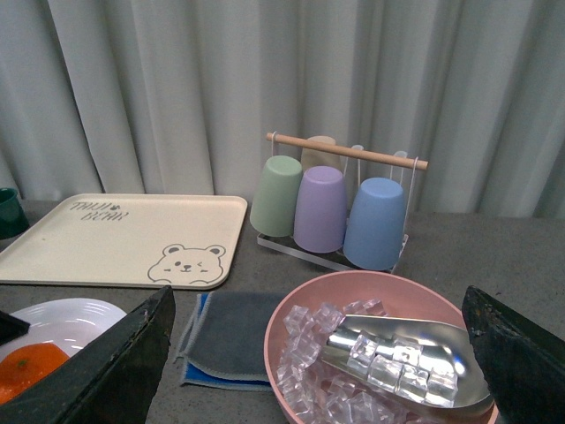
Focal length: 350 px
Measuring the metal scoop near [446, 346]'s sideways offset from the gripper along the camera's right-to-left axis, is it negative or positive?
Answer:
negative
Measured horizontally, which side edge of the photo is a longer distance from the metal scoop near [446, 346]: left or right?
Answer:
left
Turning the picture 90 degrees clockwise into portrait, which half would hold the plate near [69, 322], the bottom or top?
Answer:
top
